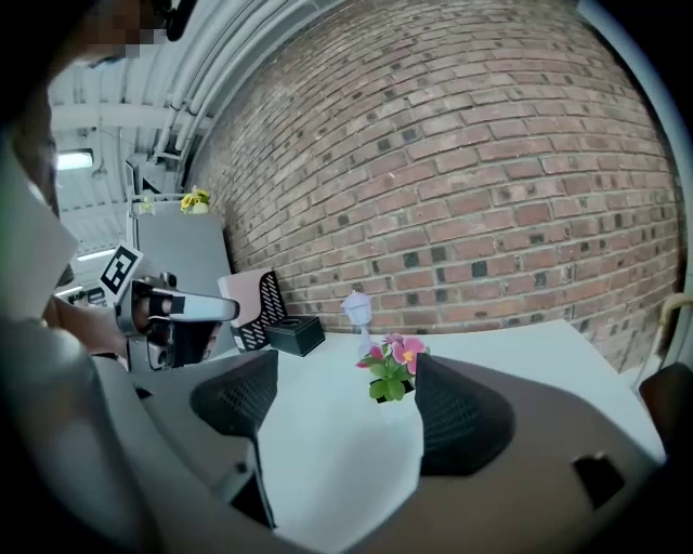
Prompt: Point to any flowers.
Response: (390, 368)

